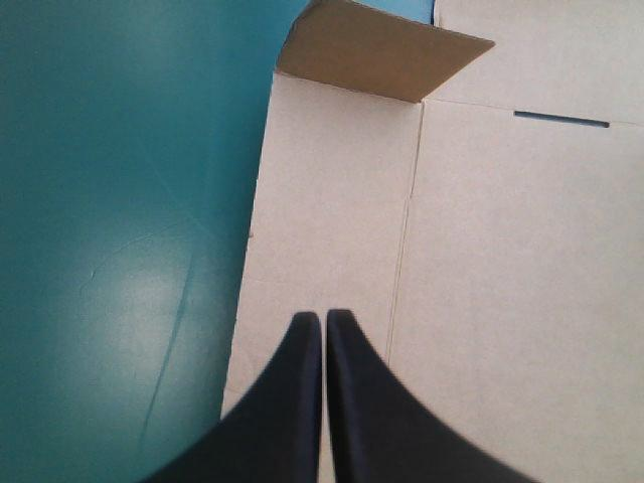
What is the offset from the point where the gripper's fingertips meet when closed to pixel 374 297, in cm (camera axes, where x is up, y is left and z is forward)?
(-1.8, -3.3, 18.8)

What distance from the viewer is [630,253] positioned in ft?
1.004

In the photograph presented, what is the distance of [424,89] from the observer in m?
0.290

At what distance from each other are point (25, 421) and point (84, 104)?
8.44 inches

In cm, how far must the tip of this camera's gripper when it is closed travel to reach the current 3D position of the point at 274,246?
18.1

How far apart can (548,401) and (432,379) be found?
0.231 feet

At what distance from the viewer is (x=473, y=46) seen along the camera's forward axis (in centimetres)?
23.0

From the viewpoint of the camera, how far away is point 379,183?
12.22 inches

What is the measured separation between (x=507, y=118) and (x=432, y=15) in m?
0.085

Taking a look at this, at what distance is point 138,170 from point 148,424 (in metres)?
0.167

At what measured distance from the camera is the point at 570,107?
31.8cm

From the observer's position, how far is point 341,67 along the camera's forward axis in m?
0.275

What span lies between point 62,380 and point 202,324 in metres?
0.100

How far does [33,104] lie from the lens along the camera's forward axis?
13.55 inches

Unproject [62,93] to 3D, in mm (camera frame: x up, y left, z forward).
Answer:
(85, 174, 344)

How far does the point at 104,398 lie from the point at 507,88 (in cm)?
33.1

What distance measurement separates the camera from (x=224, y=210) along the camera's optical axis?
33.2 cm

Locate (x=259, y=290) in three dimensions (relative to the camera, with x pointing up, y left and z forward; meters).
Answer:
(-0.044, 0.035, 0.296)

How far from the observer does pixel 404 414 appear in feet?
0.245

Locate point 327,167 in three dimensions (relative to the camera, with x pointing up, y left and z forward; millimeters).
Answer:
(30, -6, 304)

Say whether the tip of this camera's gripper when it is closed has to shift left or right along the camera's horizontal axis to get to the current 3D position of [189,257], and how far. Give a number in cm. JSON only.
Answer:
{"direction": "left", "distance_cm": 8.7}

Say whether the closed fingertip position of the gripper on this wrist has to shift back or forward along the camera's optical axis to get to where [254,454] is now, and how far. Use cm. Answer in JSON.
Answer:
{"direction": "back", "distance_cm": 5.6}
